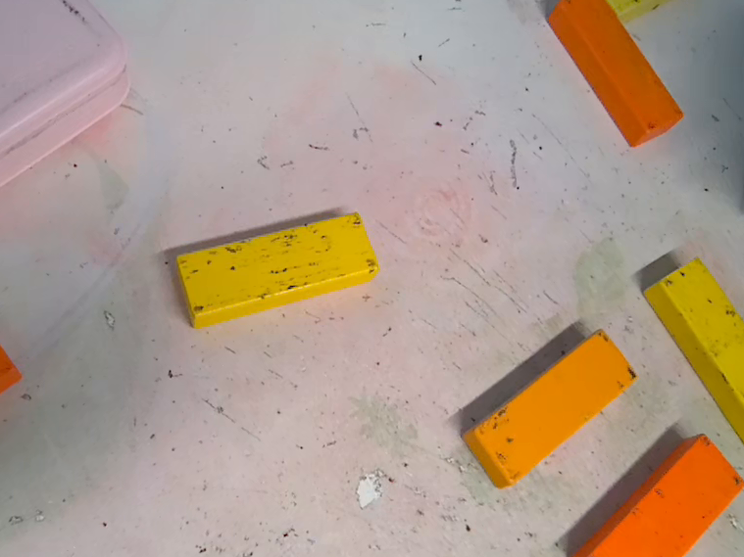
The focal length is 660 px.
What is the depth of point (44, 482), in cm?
27.0
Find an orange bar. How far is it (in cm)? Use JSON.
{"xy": [609, 58], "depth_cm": 36.0}
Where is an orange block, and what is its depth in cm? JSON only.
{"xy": [641, 543], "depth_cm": 29.1}
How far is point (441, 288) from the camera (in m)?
0.323
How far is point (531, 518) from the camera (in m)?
0.299
